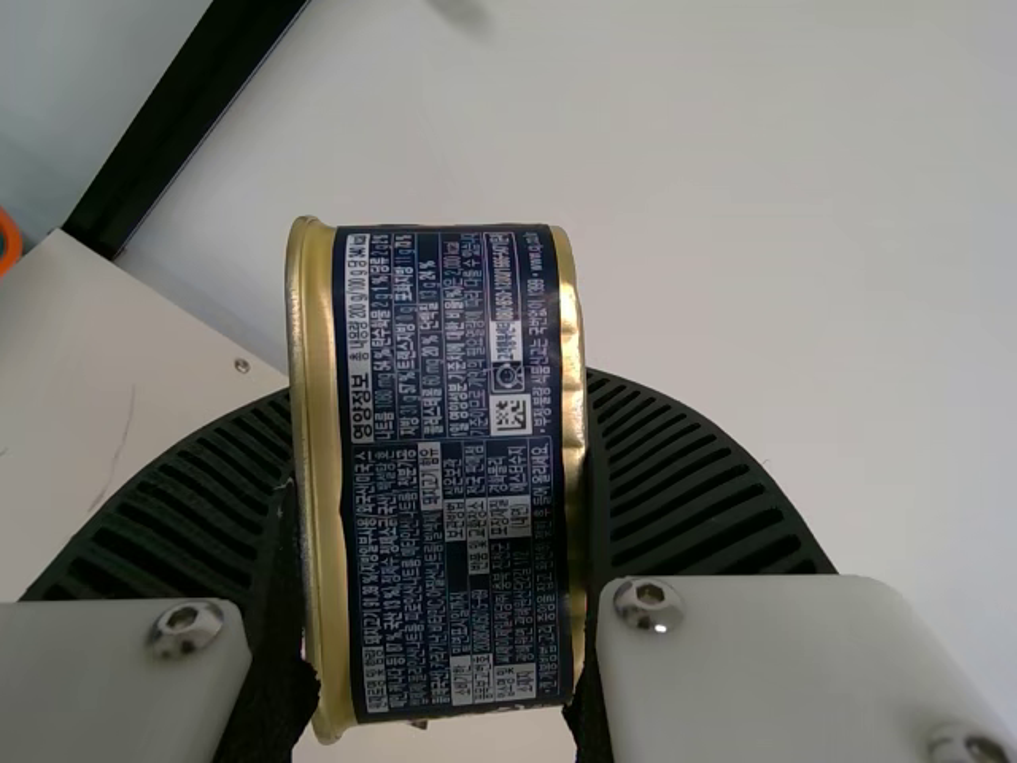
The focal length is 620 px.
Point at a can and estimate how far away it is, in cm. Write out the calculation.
Position in the image: (458, 477)
Opposite edges: (428, 226), (459, 714)
Apparent size = sqrt((459 - 428)^2 + (714 - 226)^2) = 489 px
Real size: about 8.2 cm
Distance from the camera = focal length * real size / apparent size = 620 * 8.2 / 489 = 10.4 cm
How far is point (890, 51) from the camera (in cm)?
45.8
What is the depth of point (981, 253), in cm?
55.1
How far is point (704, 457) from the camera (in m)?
0.102
